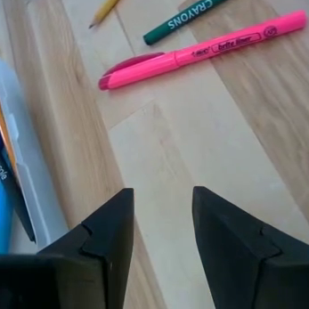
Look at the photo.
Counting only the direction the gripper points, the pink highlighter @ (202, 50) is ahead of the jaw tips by 9.7 centimeters.
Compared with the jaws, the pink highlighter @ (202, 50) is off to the right.
